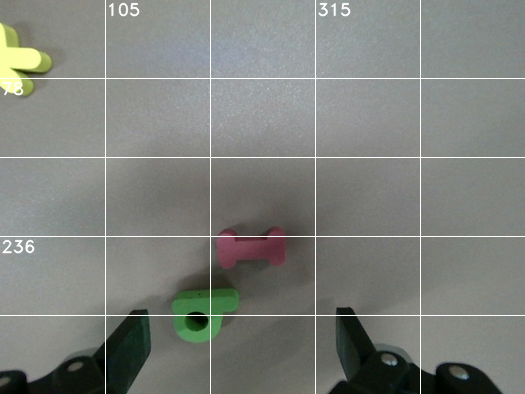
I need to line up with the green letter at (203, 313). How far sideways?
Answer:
left by 1.9 centimeters
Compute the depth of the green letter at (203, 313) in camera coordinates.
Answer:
about 15.4 centimeters
